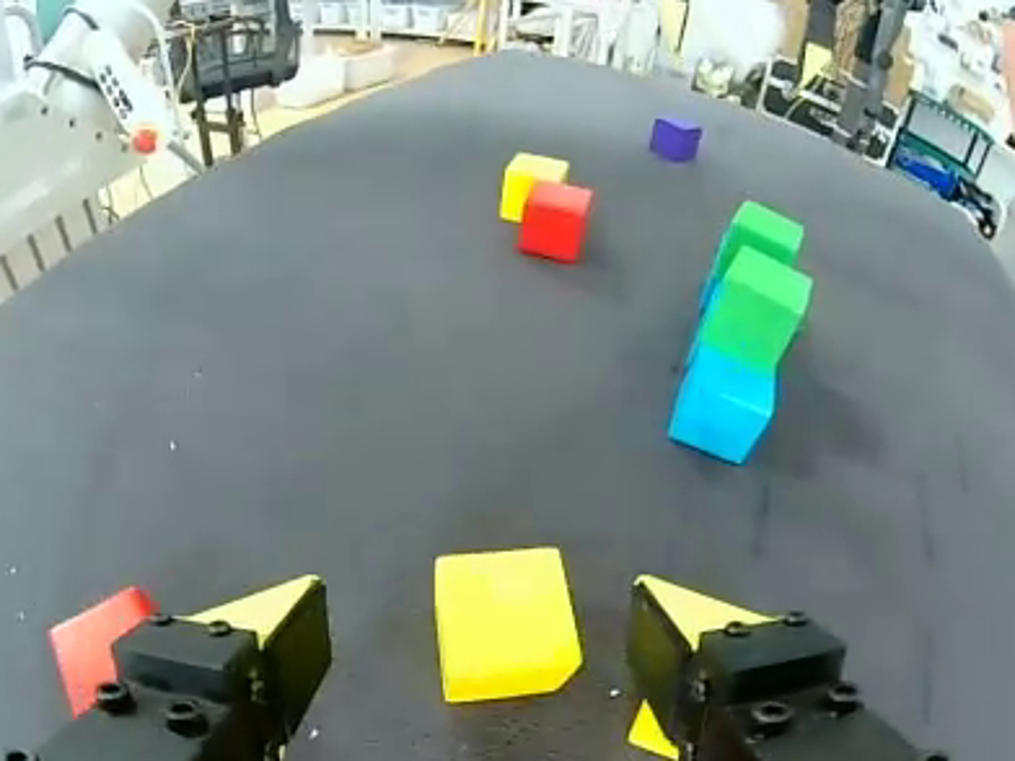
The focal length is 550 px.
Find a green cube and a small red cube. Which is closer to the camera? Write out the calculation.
Green cube: at (759, 304), depth: about 16.4 cm
Small red cube: at (560, 208), depth: about 25.2 cm
Depths: 16.4 < 25.2
Closer: green cube
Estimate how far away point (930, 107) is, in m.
2.430
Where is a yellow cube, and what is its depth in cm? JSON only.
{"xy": [508, 635], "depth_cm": 11.1}
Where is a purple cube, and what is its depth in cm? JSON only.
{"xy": [674, 138], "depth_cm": 38.7}
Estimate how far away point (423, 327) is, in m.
0.224
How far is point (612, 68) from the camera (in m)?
0.620
